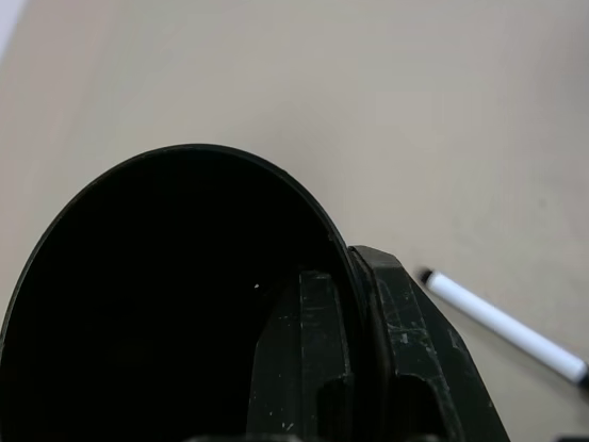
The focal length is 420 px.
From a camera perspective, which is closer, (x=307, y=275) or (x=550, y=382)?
(x=307, y=275)

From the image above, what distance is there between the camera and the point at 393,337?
0.065 metres

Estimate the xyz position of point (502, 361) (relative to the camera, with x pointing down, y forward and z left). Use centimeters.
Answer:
(6.4, 19.2, -9.5)

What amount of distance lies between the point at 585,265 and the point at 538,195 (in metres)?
0.037

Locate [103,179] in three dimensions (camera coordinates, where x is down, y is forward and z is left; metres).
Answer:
(-0.010, 0.100, 0.046)

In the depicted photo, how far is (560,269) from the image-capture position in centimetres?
18.9

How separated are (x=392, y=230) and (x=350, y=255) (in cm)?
14.4

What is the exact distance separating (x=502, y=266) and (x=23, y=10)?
20.43 inches

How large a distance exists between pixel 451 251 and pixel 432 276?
0.015 metres

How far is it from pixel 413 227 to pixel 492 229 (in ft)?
0.123

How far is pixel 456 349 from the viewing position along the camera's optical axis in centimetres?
6.6

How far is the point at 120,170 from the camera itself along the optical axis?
0.328 ft

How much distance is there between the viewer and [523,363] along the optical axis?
0.189m

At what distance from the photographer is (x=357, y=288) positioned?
3.07 inches

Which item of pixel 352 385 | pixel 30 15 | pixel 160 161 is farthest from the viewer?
pixel 30 15

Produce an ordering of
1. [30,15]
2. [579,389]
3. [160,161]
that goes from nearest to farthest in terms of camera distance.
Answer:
[160,161] → [579,389] → [30,15]

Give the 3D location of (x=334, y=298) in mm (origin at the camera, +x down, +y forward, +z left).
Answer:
(13, 73, -7)

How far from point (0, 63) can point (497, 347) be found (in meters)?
0.529

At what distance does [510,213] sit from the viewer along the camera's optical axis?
0.663ft

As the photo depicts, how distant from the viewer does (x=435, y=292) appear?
0.208 meters

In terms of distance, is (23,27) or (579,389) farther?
(23,27)

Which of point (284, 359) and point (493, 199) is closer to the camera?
point (284, 359)

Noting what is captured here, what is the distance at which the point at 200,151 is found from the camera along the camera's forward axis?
0.318 feet
